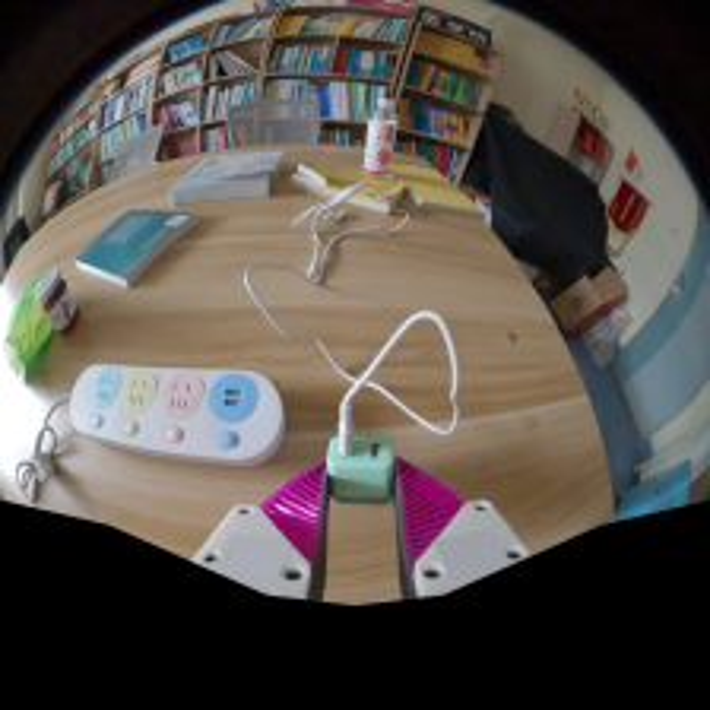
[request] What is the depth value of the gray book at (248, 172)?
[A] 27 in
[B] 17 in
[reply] B
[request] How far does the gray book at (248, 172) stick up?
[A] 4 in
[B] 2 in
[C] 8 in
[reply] B
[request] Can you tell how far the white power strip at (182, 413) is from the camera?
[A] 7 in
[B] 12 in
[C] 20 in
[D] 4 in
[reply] A
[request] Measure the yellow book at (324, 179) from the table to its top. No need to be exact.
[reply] 2 in
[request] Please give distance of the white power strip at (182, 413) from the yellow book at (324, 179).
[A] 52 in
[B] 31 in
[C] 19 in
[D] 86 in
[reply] C
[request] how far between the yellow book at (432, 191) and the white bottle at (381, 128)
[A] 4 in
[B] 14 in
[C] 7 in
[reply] C
